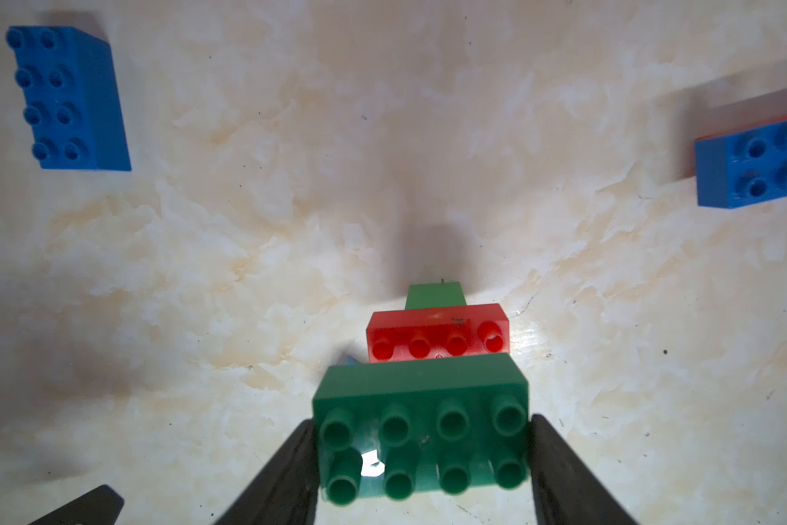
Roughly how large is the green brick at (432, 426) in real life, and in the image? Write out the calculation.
Real size ~ 5.6 cm
Opposite edges: (317, 437), (527, 418)
Size in pixels = sqrt((527 - 317)**2 + (437 - 418)**2) = 211 px
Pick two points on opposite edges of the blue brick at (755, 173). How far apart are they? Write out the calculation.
Real size ~ 3.0 cm
Opposite edges: (746, 131), (762, 201)
Size in pixels = sqrt((762 - 746)**2 + (201 - 131)**2) = 72 px
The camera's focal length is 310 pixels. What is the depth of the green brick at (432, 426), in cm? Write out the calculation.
Depth = focal length * real size / size in pixels = 310 * 5.6 / 211 = 8.2 cm
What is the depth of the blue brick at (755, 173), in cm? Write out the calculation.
Depth = focal length * real size / size in pixels = 310 * 3.0 / 72 = 12.9 cm
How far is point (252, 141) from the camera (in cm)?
17.6
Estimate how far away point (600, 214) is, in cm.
18.2
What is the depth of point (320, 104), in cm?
17.1
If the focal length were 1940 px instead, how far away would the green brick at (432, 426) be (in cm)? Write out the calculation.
Depth = focal length * real size / size in pixels = 1940 * 5.6 / 211 = 51.5 cm
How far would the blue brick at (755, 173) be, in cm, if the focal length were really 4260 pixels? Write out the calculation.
Depth = focal length * real size / size in pixels = 4260 * 3.0 / 72 = 177.5 cm
